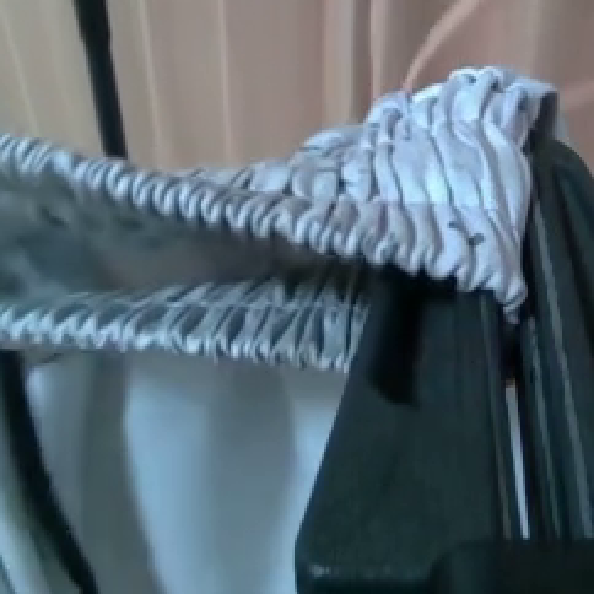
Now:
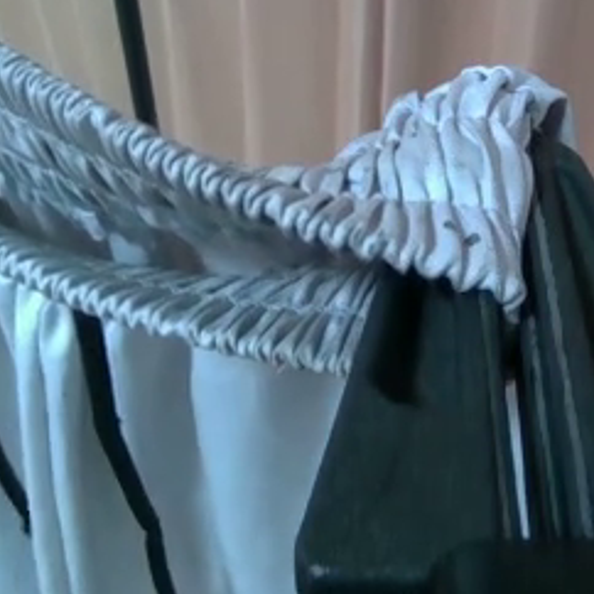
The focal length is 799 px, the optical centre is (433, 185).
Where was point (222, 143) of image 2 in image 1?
hidden
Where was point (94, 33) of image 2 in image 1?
[74, 118]
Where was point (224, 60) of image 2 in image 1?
[205, 150]
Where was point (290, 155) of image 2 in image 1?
hidden
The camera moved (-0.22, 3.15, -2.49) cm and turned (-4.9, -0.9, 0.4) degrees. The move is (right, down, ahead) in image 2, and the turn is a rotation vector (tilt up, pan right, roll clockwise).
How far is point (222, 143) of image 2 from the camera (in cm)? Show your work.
Same point in image 1: hidden, so can't triangulate
Depth by eye ≈ 106.8 cm
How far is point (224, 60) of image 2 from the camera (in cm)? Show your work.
Same point in image 1: (205, 150)
Lens distortion: small
With the camera's turn undone = (205, 150) rotated by (4.9, 0.9, -0.4) degrees = (216, 83)
Parallax in y = 83 - 60 = 23 px
Pixels from centre = 83 - 185 = -102 px
Depth = (focal length · move down - pixels from centre · move ahead) / parallax = (799 · 3.15 - (-102) · (-2.49)) / 23 = (2516.85 - 253.98) / 23 = 2262.87 / 23 = 98.4 cm
